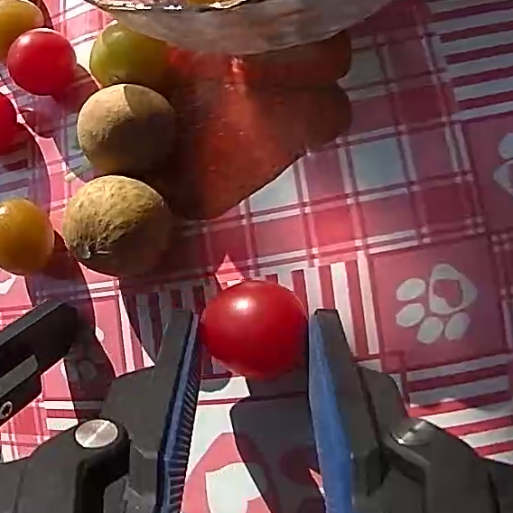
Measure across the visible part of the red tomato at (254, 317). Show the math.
True span ≈ 2.2 cm
Opposite edges: (248, 378), (258, 281)
Apparent span = √((258 − 248)² + (378 − 281)²) = 98 px
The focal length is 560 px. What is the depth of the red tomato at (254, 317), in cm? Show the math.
Depth = focal length × true span / apparent span = 560 × 2.2 / 98 = 12.6 cm
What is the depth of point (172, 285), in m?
0.15
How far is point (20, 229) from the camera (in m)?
0.14
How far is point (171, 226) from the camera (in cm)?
14.9
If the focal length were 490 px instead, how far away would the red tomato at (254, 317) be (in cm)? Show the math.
Depth = focal length × true span / apparent span = 490 × 2.2 / 98 = 11.0 cm
